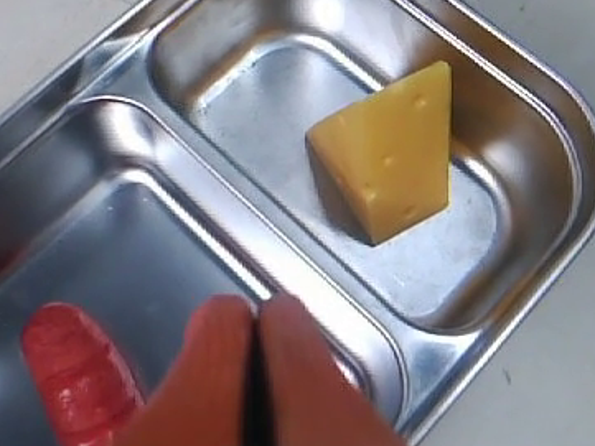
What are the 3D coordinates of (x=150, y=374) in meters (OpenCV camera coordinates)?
(-0.050, 0.051, 0.280)

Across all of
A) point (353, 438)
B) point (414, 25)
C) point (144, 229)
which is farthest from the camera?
point (144, 229)

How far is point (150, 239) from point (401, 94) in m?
0.106

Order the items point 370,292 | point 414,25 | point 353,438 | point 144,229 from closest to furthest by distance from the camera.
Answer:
point 353,438 < point 370,292 < point 414,25 < point 144,229

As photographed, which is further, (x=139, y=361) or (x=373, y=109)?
(x=139, y=361)

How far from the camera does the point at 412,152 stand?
0.867ft

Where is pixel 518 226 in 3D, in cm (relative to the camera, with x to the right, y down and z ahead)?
(7.7, 0.1, 29.2)

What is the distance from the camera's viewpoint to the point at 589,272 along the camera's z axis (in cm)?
29.4

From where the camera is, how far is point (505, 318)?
230mm

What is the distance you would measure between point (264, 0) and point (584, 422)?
180 mm

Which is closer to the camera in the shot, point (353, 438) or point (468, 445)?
point (353, 438)

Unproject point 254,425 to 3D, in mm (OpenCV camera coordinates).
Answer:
(-5, 25, 104)

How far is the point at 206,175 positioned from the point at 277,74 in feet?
0.247

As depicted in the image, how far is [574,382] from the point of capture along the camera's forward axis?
0.283 meters

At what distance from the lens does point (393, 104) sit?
0.248m

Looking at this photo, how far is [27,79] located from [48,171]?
6.3 centimetres

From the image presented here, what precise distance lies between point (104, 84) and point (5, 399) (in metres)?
0.112

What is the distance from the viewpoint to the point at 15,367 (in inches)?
11.01

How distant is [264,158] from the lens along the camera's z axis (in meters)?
0.305

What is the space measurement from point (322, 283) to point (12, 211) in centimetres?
11.0

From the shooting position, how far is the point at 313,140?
11.74 inches

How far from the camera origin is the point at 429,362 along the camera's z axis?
23.5cm

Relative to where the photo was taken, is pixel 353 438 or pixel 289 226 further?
pixel 289 226
